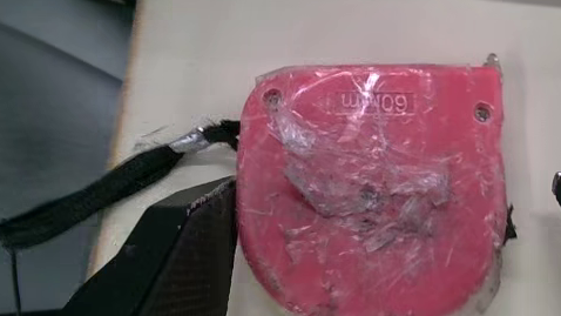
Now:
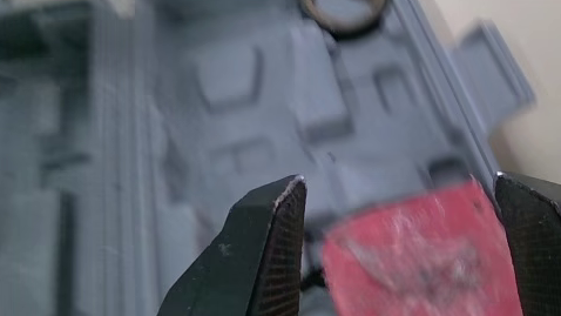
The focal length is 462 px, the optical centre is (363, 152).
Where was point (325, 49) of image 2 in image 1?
out of view
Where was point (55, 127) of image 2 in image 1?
out of view
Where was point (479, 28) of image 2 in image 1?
out of view
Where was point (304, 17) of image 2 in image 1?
out of view
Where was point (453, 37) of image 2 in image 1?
out of view
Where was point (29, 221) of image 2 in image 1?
out of view
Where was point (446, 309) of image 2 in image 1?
moved
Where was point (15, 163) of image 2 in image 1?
out of view
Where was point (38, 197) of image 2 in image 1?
out of view
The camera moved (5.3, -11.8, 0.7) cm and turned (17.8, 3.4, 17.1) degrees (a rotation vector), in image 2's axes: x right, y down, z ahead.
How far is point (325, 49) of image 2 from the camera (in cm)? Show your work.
Same point in image 1: out of view, so can't triangulate
Depth by eye ≈ 19.7 cm
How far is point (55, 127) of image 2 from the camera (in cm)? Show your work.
Same point in image 1: out of view, so can't triangulate
Depth by eye ≈ 18.7 cm
